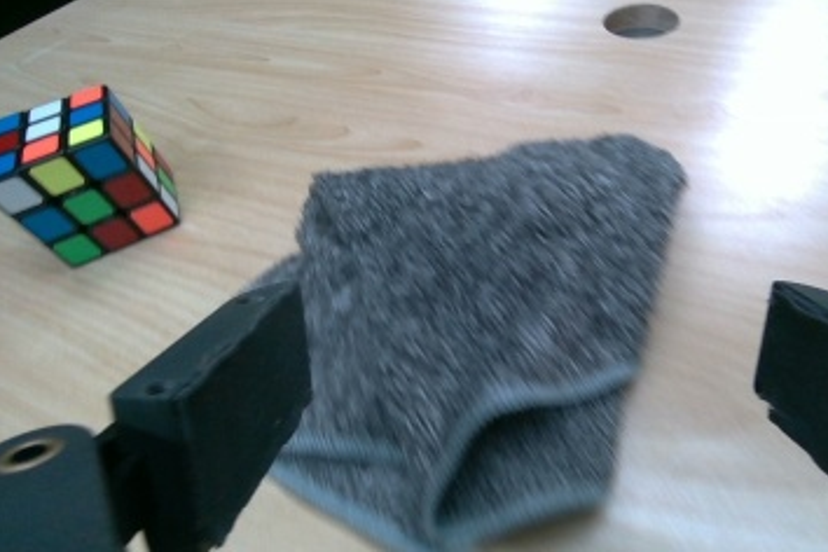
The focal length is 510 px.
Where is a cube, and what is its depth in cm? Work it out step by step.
Pixel: (87, 190)
Endpoints: (49, 103), (109, 250)
Size in the image = sqrt((109 - 49)^2 + (250 - 103)^2) = 159 px
Actual size: about 7.4 cm
Depth = focal length * actual size / size in the image = 510 * 7.4 / 159 = 23.7 cm
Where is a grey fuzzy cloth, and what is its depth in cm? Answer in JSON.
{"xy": [475, 265], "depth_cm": 20.6}
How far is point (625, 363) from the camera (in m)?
0.18
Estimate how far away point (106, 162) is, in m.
0.23
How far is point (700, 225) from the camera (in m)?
0.22
